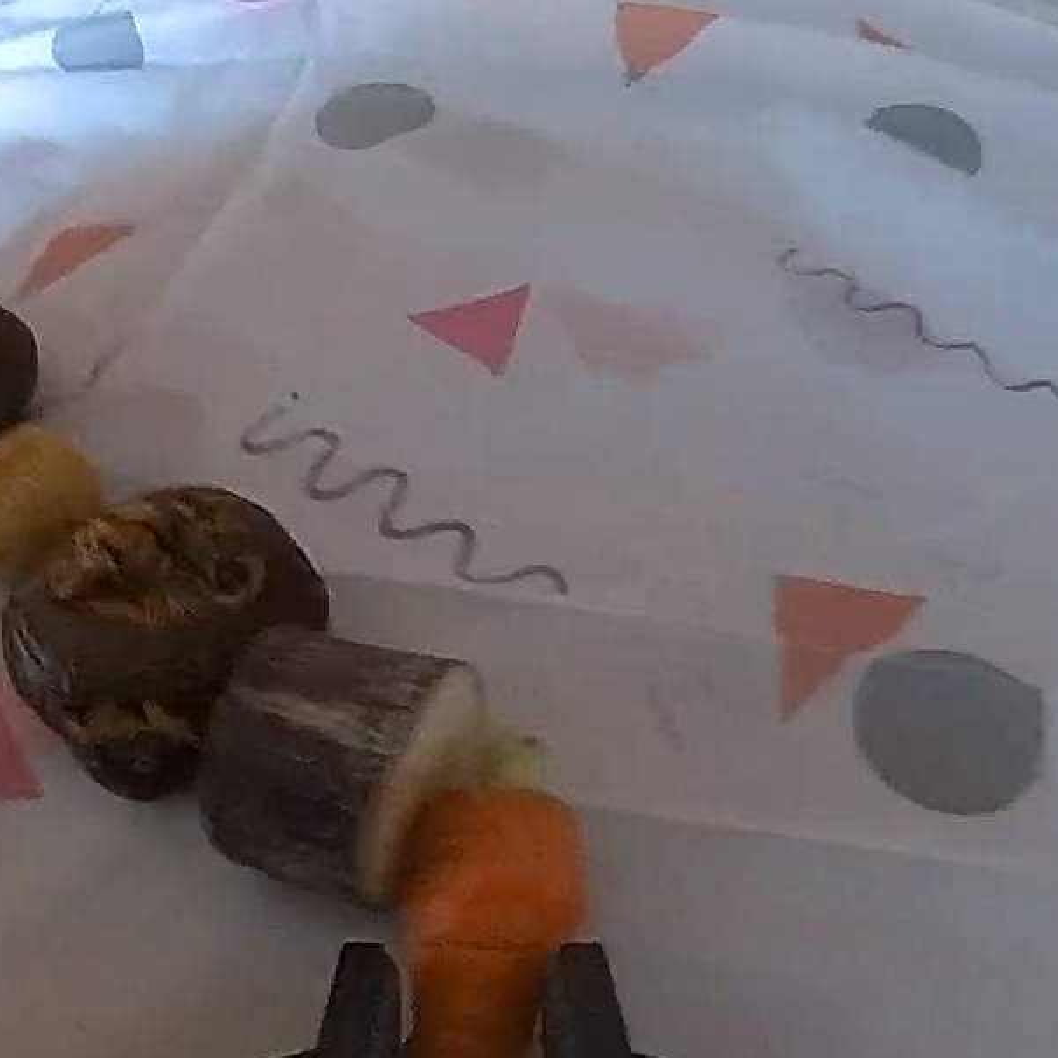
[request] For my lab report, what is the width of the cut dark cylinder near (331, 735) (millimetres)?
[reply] 28 mm.
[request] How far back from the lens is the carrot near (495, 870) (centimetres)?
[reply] 12.1 cm.
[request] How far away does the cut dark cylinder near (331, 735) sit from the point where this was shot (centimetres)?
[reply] 12.1 cm.
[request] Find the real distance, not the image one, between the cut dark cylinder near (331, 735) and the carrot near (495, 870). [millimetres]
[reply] 24 mm.
